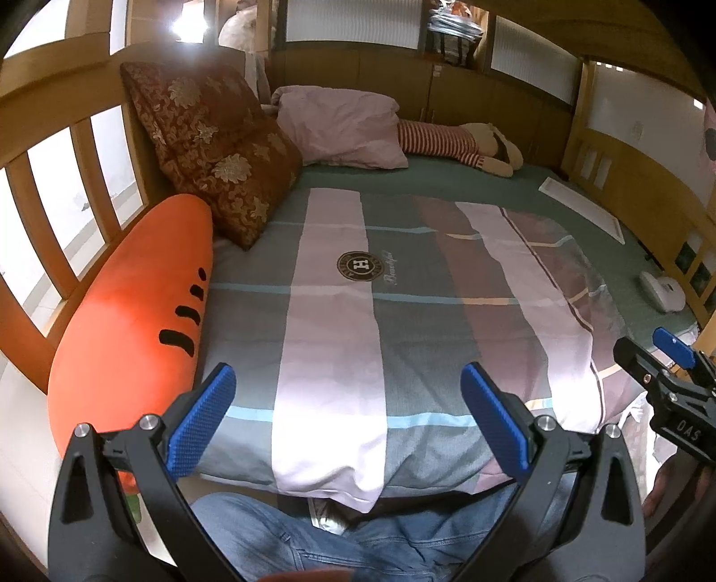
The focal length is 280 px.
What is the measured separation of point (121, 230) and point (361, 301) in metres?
0.458

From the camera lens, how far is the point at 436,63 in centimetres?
102.8

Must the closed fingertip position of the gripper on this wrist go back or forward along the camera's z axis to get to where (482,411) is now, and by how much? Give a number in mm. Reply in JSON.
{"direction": "back", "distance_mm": 40}

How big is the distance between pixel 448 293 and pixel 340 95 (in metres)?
0.937

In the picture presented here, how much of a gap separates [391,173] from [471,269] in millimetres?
502

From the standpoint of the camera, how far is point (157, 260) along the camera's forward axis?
0.300m

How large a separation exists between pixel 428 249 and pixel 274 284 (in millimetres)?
308

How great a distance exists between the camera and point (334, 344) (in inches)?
14.25

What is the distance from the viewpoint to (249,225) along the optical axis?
0.498 meters

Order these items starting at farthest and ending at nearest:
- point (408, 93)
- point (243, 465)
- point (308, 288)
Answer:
point (408, 93), point (308, 288), point (243, 465)

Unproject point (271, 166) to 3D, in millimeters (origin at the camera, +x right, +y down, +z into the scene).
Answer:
(-166, -268, 549)

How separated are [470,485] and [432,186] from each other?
2.619 ft

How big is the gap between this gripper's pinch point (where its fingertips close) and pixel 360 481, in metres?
0.216

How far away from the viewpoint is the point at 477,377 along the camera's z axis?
0.098m

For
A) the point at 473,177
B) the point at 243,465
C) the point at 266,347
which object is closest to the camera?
the point at 243,465

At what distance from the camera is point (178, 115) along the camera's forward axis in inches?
14.01

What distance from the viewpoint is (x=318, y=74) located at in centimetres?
108.2

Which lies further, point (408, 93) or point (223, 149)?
point (408, 93)

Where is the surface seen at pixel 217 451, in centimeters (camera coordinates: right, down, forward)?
(-15.0, 18.9, 25.2)

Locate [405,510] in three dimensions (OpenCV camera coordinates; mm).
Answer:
(106, 407, 374)

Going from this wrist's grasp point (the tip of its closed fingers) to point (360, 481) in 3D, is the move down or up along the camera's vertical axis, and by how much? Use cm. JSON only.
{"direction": "down", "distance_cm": 18.0}

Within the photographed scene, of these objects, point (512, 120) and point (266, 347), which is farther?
point (512, 120)

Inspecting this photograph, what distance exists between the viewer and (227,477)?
10.06 inches

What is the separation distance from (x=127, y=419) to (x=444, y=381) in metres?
0.363

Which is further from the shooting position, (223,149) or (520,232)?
(520,232)

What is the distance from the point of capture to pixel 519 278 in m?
0.491

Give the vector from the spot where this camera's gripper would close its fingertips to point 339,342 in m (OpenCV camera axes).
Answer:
(-0.010, 0.038, 0.235)
